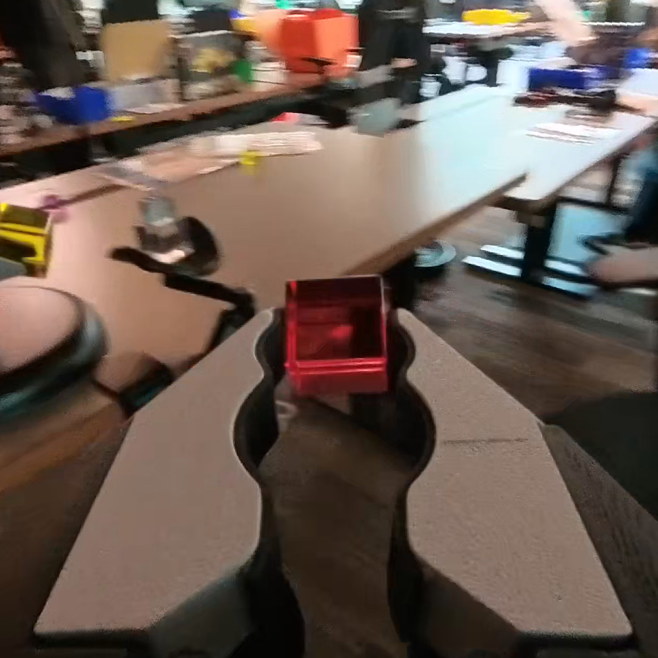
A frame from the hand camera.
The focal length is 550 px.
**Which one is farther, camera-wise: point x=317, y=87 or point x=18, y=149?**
point x=317, y=87

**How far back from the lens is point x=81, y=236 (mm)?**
881

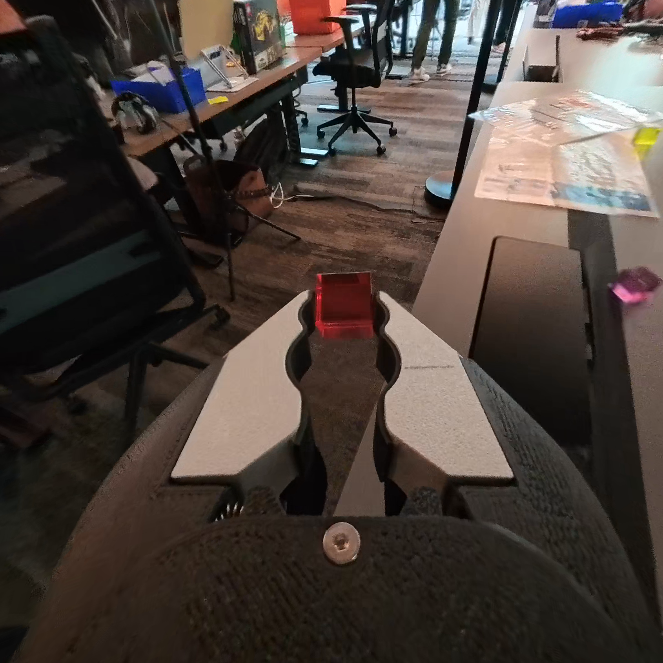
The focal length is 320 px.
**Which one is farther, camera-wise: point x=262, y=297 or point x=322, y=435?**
point x=262, y=297

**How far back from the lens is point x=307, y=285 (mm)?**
1587

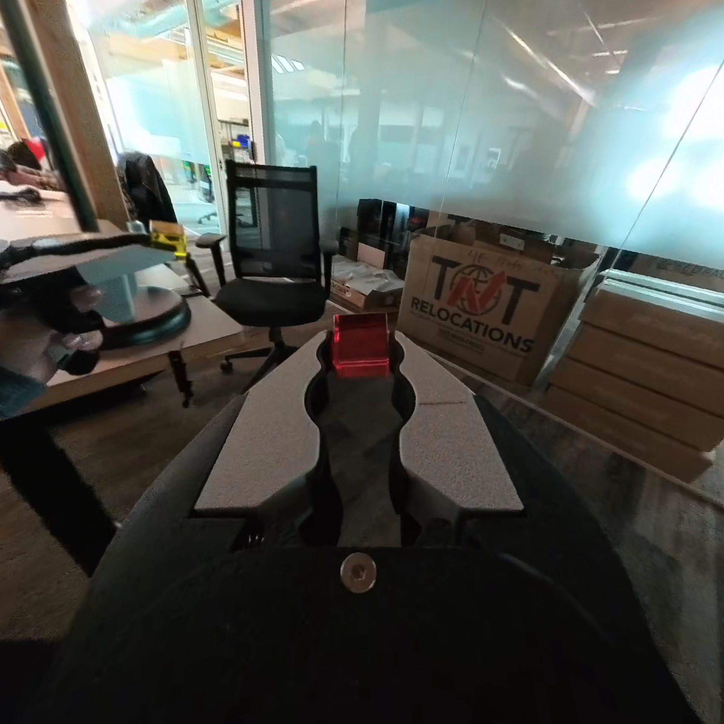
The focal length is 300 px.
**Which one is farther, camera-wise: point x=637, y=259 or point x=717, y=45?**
point x=637, y=259

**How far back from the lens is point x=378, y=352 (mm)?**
132

